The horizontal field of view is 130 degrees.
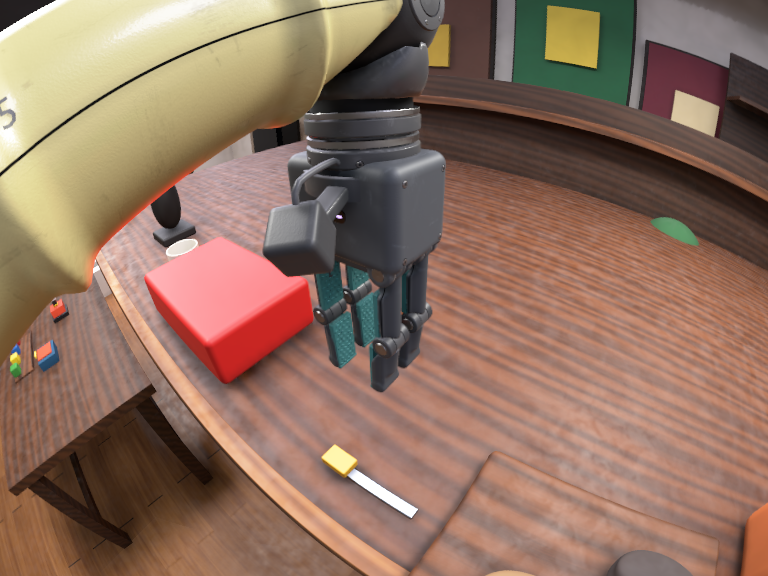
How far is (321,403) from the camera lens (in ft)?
2.045

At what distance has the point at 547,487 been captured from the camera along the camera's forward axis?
1.420ft

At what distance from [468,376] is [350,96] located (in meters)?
0.636

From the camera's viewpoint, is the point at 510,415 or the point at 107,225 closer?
the point at 107,225

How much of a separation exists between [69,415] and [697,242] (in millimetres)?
3051

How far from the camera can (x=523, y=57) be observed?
2362mm

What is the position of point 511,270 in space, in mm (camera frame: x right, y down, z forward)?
(406, -56, 1026)

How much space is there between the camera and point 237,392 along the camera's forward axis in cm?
63.4

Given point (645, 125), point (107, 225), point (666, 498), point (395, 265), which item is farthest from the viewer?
point (645, 125)

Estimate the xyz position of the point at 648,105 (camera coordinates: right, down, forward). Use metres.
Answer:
(2.182, -1.506, 1.903)

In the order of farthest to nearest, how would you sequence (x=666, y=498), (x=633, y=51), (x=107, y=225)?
(x=633, y=51), (x=666, y=498), (x=107, y=225)

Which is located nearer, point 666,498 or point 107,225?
point 107,225

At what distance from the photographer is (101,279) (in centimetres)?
272.0

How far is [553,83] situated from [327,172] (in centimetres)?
316.2

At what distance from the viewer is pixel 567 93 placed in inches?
60.58

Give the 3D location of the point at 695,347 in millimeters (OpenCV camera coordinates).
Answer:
(924, 176, 693)

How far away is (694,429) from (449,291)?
75.0cm

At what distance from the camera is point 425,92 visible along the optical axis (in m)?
2.077

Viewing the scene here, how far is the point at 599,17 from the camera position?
1.731 metres

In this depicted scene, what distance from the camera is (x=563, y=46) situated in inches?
81.35

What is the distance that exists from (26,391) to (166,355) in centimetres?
113.0

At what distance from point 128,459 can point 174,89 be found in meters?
2.325

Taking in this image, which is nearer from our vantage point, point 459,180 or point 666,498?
point 666,498
